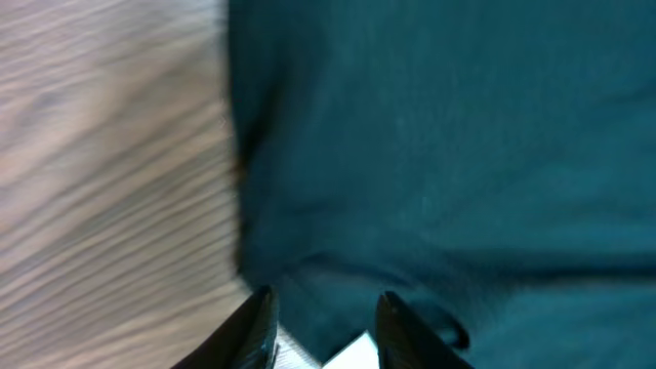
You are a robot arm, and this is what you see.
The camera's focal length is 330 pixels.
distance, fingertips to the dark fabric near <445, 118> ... 123 mm
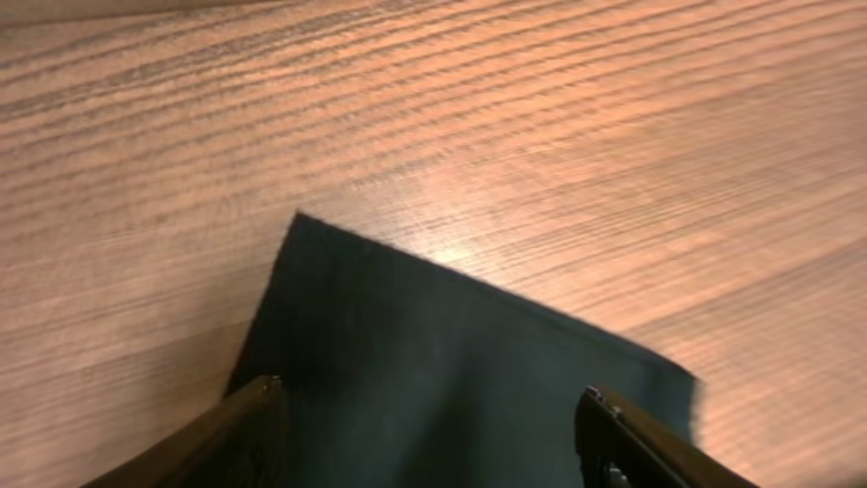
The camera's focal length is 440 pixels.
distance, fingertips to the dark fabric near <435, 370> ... 61 mm
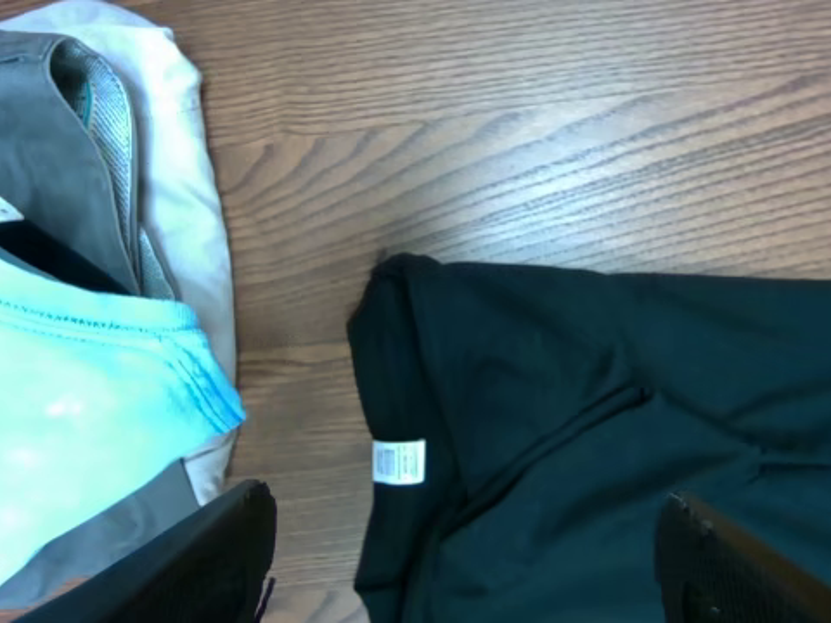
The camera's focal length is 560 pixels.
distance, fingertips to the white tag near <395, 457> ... 259 mm
